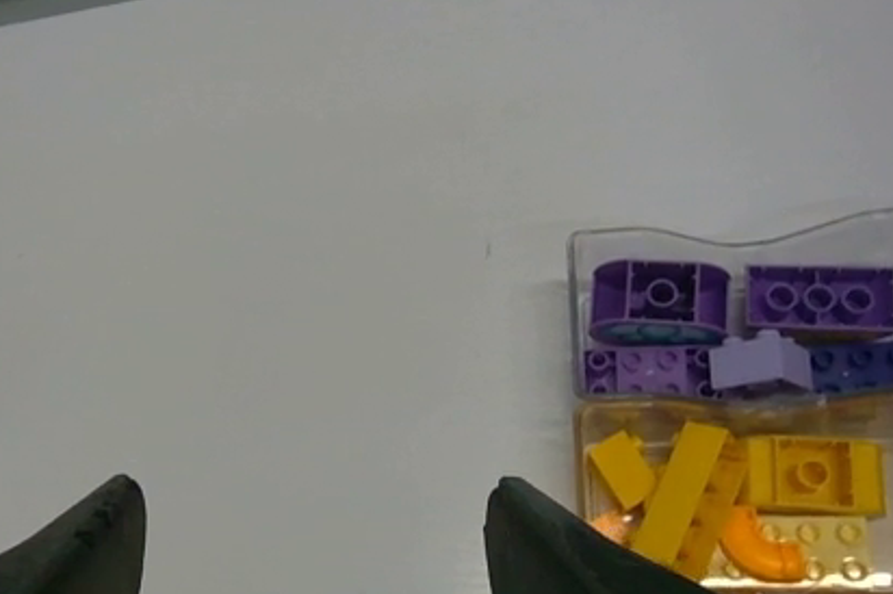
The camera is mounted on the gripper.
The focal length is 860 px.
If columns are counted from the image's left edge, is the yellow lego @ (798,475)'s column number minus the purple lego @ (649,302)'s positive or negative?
Positive.
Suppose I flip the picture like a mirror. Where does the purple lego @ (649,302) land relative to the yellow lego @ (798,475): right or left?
Right.
